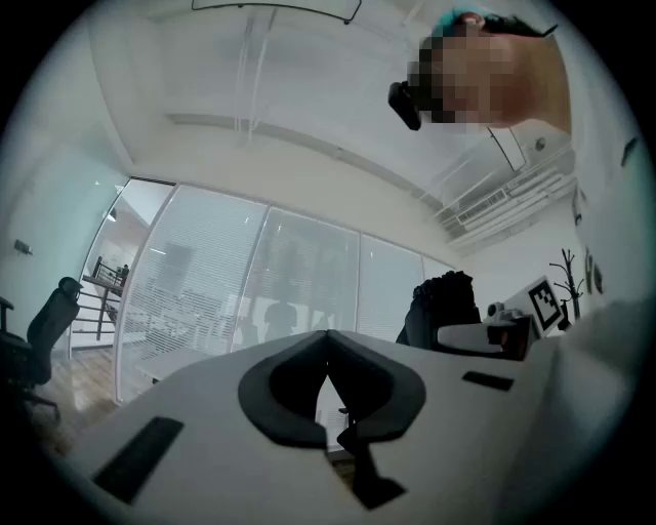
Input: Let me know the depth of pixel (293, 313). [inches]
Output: 52.5
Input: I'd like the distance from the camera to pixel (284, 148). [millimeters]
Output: 1977
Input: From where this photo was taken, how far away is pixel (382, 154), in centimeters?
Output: 191.4
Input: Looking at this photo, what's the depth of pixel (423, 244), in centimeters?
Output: 235.2
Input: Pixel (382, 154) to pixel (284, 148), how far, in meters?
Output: 1.460
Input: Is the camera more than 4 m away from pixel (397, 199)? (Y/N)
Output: N.
